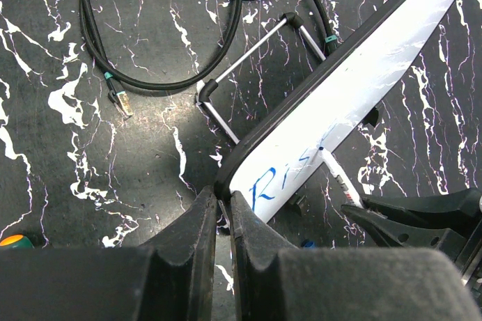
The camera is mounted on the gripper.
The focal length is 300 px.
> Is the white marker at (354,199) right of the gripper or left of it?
Should be right.
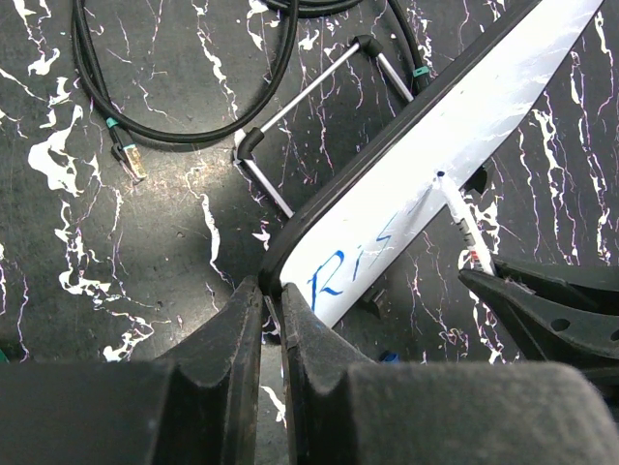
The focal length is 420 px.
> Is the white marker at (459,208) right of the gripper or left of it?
Should be right.
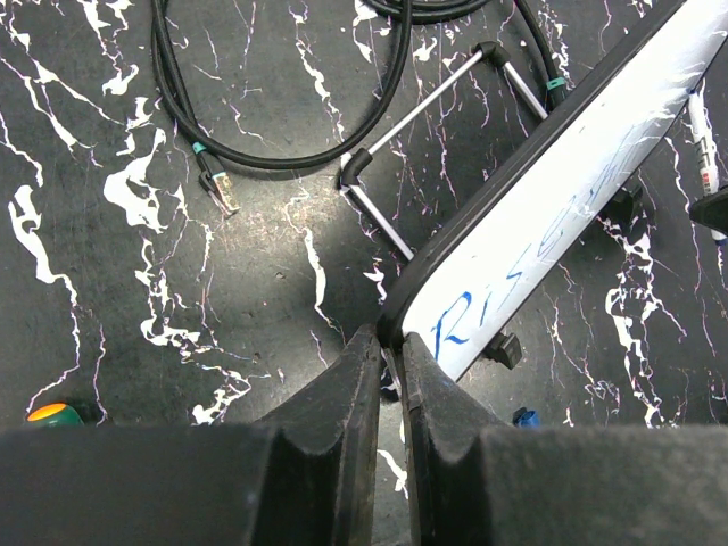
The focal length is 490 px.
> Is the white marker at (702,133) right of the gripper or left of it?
Should be right.
